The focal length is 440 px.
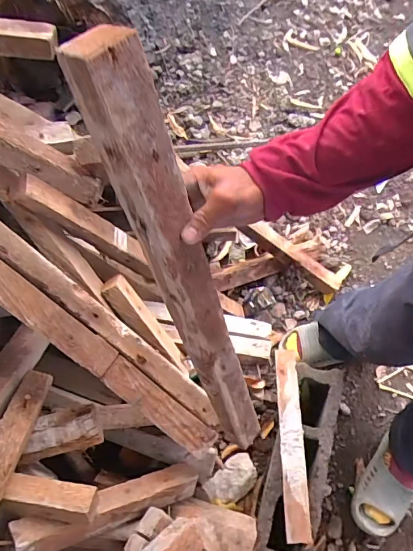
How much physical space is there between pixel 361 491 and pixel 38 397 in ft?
2.480

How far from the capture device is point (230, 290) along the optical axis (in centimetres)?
123.6

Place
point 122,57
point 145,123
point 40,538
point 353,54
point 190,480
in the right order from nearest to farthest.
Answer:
point 122,57 < point 145,123 < point 40,538 < point 190,480 < point 353,54

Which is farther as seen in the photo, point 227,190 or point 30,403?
point 30,403

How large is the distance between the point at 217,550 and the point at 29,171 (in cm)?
70.2

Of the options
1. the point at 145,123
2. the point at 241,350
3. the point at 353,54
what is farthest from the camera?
the point at 353,54

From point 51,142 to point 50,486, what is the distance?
56.6 centimetres

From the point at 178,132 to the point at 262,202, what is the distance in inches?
46.73

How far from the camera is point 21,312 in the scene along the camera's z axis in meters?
0.657

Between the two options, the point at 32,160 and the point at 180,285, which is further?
the point at 32,160

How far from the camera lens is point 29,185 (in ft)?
2.253

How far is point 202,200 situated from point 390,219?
1101mm

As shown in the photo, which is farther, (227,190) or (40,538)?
(40,538)

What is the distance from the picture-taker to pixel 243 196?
16.99 inches

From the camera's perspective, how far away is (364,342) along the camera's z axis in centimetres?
71.0

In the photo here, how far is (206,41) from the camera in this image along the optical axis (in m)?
1.773

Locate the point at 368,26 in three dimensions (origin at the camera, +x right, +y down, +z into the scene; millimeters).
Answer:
(716, -1101, 1941)

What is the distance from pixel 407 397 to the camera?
114.7 centimetres

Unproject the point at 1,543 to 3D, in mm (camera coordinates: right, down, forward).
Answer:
(-292, 382, 627)

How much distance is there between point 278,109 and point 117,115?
1.408 m

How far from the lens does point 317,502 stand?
853 millimetres

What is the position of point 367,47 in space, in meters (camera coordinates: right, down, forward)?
(0.684, -0.968, 1.868)

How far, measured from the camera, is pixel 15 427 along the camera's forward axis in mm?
688
